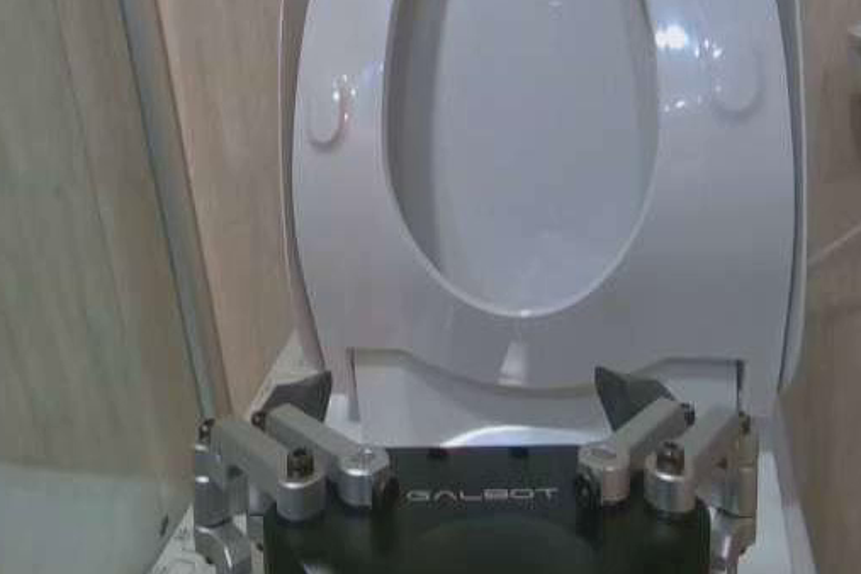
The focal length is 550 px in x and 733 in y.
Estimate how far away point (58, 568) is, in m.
0.734
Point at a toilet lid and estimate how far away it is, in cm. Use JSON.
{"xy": [544, 160], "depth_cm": 45.8}
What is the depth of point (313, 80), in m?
0.442
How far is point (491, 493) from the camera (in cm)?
13.1
